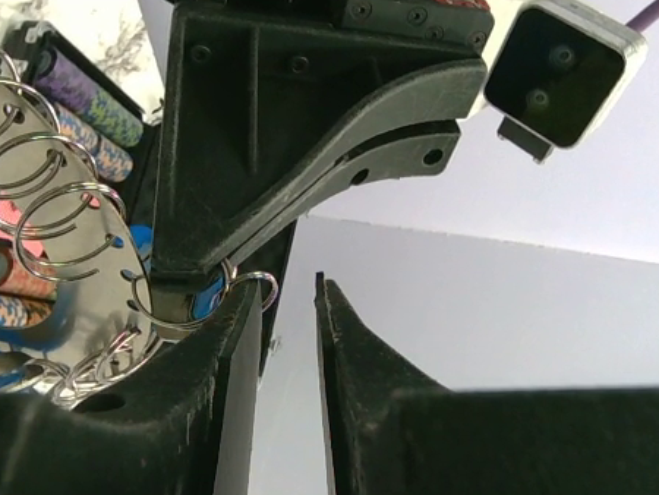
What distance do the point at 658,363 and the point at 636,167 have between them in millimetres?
263

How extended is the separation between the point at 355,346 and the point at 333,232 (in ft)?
2.825

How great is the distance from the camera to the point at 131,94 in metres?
0.712

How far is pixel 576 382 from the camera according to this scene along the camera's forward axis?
77.6cm

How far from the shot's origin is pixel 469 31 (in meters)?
0.182

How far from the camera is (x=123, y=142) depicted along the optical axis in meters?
0.650

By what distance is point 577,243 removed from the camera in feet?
2.938

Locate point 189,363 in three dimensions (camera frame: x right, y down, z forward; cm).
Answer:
(-2.2, 1.9, 9.2)

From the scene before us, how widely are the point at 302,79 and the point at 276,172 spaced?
0.131 feet

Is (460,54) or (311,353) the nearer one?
(460,54)

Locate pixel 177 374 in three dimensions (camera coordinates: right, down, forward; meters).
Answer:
(-0.023, 0.019, 0.087)

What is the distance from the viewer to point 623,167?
763 millimetres

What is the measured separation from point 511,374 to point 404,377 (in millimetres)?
756

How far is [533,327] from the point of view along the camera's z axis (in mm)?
831

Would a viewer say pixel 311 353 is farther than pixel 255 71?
Yes

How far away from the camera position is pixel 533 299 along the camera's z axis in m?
0.858

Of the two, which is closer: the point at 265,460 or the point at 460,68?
the point at 460,68
